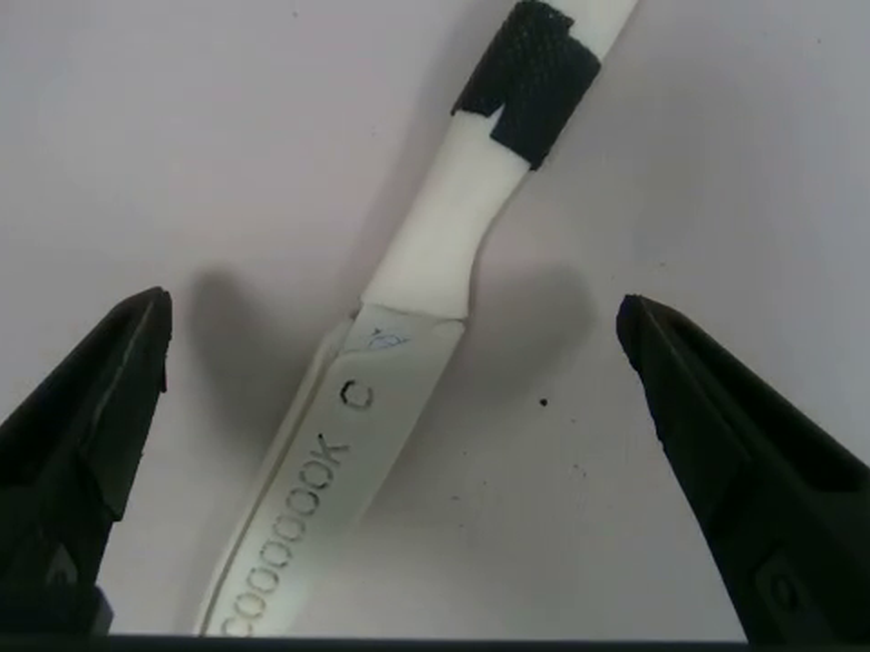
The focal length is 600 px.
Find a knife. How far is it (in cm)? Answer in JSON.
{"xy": [386, 350], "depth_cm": 15.7}
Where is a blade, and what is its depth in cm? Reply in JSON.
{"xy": [367, 390], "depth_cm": 15.6}
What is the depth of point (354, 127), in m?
0.161
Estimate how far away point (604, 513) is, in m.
0.163
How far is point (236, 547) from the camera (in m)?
0.161
